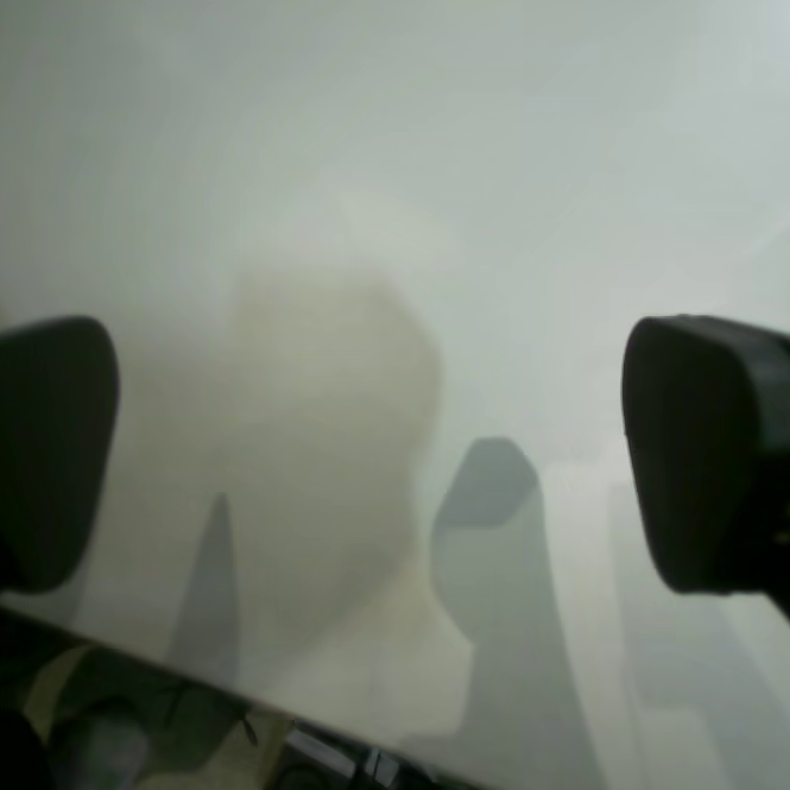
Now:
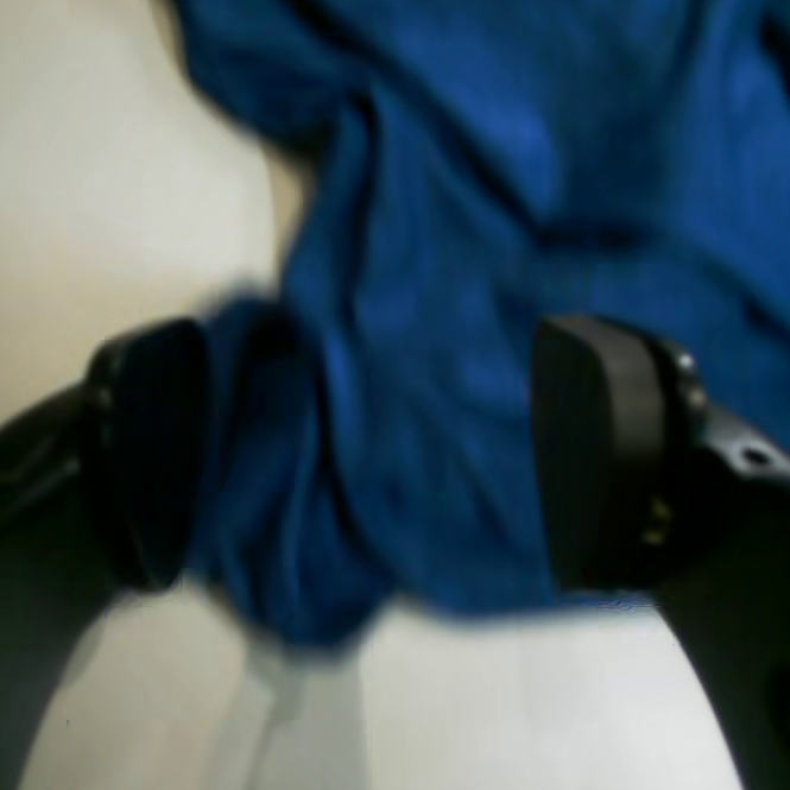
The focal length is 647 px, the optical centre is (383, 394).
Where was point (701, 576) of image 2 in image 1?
on the gripper
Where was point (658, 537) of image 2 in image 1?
on the gripper
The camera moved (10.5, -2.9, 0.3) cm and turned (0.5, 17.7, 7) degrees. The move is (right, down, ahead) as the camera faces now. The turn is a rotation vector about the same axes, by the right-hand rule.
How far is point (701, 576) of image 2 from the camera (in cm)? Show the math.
Match in image 1: it moves with the camera, so can't triangulate
Depth ≈ 7.9 cm
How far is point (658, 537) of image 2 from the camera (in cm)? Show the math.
Match in image 1: it moves with the camera, so can't triangulate
Depth ≈ 8.4 cm
